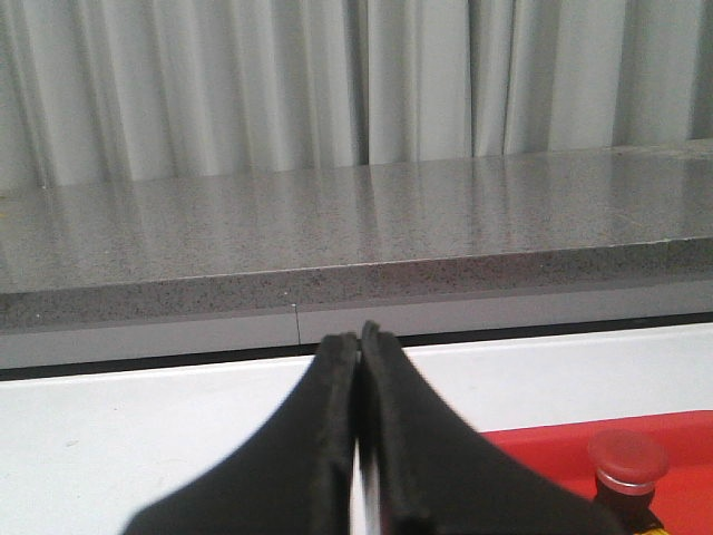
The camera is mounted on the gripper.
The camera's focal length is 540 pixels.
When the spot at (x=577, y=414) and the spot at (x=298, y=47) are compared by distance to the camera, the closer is the spot at (x=577, y=414).
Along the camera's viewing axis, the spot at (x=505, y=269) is 0.553 metres out.
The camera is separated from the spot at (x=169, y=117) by 1.051 metres.
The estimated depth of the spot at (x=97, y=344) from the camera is 0.569 metres.
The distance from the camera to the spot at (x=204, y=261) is 0.592 metres.
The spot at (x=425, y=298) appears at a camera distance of 0.562 metres.
